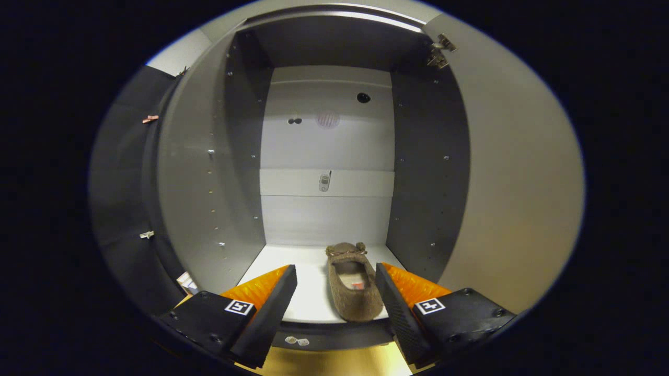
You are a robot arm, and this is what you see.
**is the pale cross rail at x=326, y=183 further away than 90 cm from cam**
nope

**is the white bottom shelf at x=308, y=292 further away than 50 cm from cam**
nope

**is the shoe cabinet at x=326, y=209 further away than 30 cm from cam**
yep

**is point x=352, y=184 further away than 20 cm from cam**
yep

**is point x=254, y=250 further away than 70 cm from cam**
nope

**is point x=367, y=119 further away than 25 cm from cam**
yep

